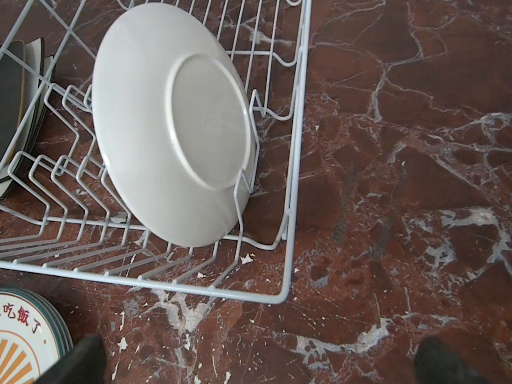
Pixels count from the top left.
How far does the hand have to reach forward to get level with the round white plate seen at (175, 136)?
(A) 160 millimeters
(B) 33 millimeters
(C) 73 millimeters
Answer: A
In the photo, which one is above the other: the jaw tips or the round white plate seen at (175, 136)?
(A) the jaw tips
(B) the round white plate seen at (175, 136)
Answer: B
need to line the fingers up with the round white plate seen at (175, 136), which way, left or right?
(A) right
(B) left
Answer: B
